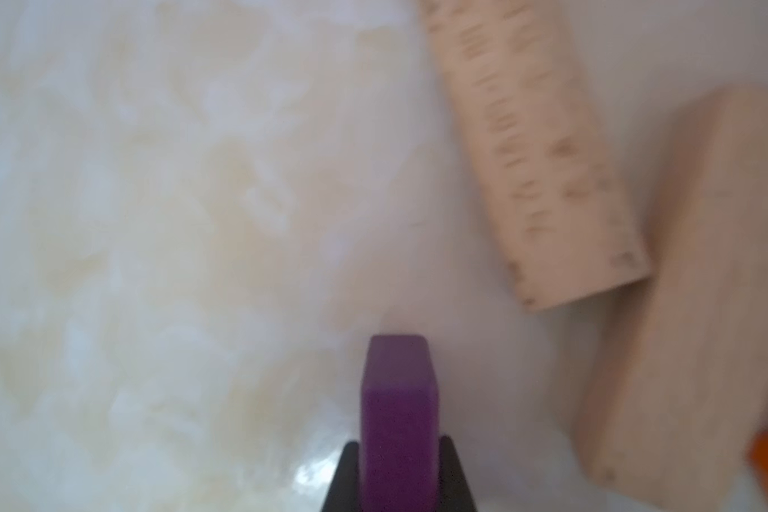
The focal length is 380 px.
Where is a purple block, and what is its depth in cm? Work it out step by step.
Position in the image: (399, 392)
Edge pixels: (360, 459), (438, 459)
Size in the image = 438 - 360 = 78 px
Actual size ~ 1.5 cm
Distance from the camera = focal length * actual size / size in the image = 380 * 1.5 / 78 = 7.3 cm
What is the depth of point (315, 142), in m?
0.098
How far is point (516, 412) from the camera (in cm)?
9.4
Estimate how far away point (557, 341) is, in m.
0.090
